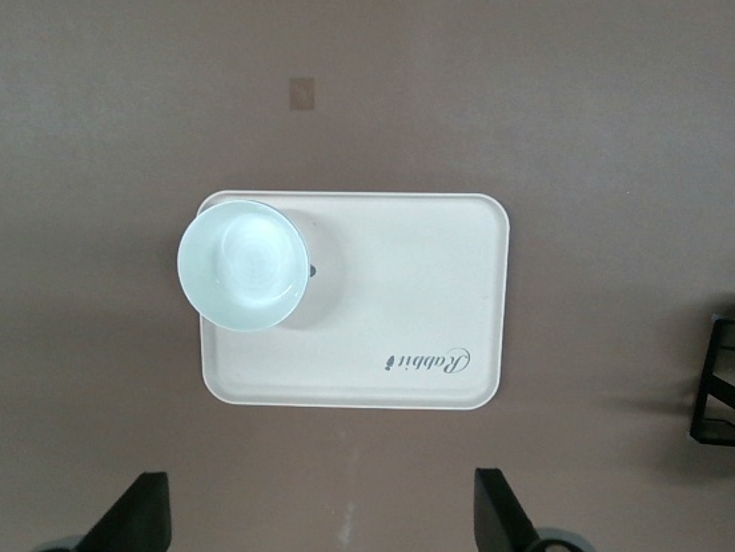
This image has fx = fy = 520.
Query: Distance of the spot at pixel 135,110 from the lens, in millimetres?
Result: about 496 millimetres
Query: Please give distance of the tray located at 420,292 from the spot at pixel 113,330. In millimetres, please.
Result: about 322 millimetres
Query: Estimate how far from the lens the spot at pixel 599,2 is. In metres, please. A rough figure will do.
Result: about 0.47 metres
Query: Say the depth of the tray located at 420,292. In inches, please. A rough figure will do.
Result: about 21 inches
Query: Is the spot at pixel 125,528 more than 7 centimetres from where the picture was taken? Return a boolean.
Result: true
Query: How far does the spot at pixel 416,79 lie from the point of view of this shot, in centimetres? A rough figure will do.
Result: about 49 centimetres
